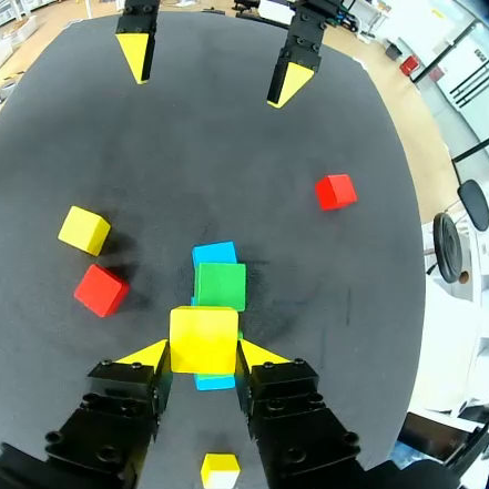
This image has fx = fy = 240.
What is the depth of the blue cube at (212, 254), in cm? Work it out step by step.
True size ≈ 3.2 cm
Edge pixels: (193, 257), (235, 251)
Size in pixels = √((235 - 193)² + (257 - 251)²) = 42 px
Depth = focal length · true size / size in pixels = 240 · 3.2 / 42 = 18.3 cm
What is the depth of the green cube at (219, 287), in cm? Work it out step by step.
True size ≈ 3.1 cm
Edge pixels: (195, 287), (245, 287)
Size in pixels = 245 - 195 = 50 px
Depth = focal length · true size / size in pixels = 240 · 3.1 / 50 = 14.9 cm
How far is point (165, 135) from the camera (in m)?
0.218
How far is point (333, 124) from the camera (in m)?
0.256
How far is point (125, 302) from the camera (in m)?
0.190
